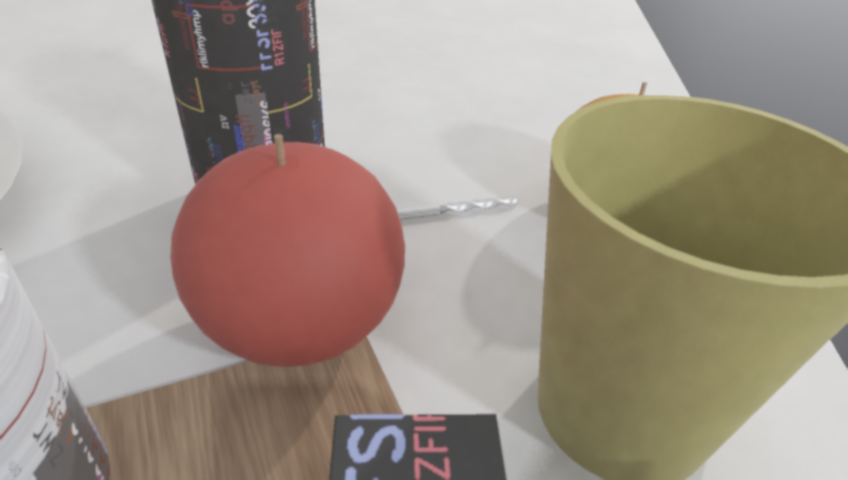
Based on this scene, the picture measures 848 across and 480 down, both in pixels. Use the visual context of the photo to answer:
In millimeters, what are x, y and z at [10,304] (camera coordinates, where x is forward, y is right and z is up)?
(134, -93, -15)

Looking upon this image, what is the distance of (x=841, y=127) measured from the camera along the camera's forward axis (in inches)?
93.12

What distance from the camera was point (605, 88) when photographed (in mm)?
446

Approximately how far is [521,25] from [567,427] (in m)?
0.440

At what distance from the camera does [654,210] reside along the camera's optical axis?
0.686 feet

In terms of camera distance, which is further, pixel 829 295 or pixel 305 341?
pixel 305 341

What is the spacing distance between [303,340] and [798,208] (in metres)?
0.159

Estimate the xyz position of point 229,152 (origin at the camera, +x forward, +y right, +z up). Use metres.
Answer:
(0.259, -0.085, 0.038)

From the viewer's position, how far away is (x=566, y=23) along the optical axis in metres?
0.558

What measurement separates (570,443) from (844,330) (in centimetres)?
163.7

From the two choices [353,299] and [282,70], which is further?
[282,70]

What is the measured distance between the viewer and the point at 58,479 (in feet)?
0.498

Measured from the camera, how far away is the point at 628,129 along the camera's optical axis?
192mm

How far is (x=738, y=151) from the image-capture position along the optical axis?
0.624ft

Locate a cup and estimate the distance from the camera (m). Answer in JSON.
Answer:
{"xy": [668, 316], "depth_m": 0.138}

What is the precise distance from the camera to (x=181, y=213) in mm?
197

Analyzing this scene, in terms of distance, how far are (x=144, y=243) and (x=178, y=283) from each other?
103mm

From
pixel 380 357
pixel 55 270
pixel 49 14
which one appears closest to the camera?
pixel 380 357
